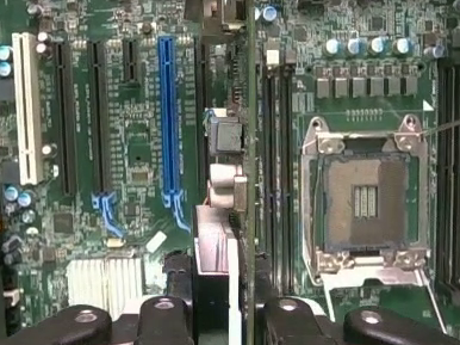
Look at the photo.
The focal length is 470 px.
Which image direction, right or left, takes a centred tool toward the bare processor socket at <367, 197>?
=> right
For the bare processor socket at <367, 197> and the gpu at <217, 269> to be equally far from the camera by moving only the bare processor socket at <367, 197>, should the bare processor socket at <367, 197> go away from the camera or toward the camera?
=> toward the camera
Looking at a see-through print of this image from behind, is the gpu at <217, 269> to the left or right of the bare processor socket at <367, 197>?
=> right
Does `assert z(the gpu at <217, 269>) <= z(the bare processor socket at <367, 197>)` pass, with z the distance along the camera's optical axis?
=> yes
